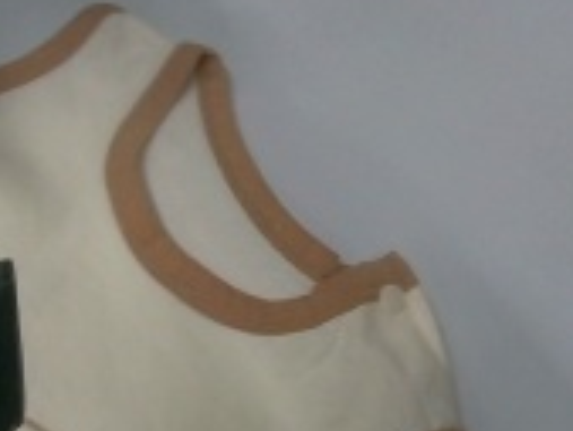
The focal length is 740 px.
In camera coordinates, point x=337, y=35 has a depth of 29.6 cm.
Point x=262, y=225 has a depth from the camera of 24.0 cm.
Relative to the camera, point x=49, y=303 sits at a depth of 22.0 cm.
